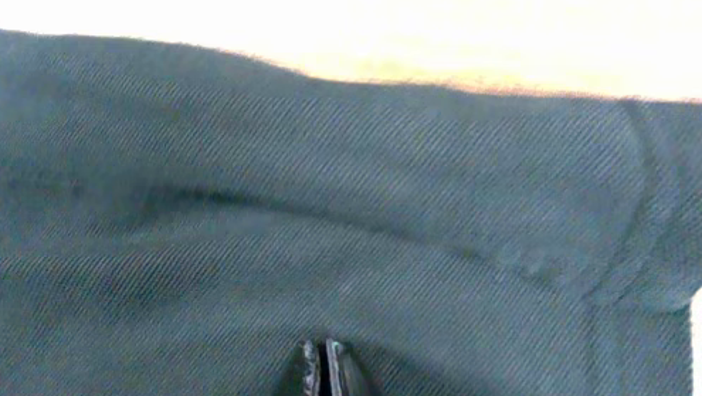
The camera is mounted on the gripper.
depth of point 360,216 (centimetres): 10.3
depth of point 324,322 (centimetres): 10.2
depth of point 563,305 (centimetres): 9.9
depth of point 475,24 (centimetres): 12.0
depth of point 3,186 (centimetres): 11.3
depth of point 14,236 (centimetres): 11.1
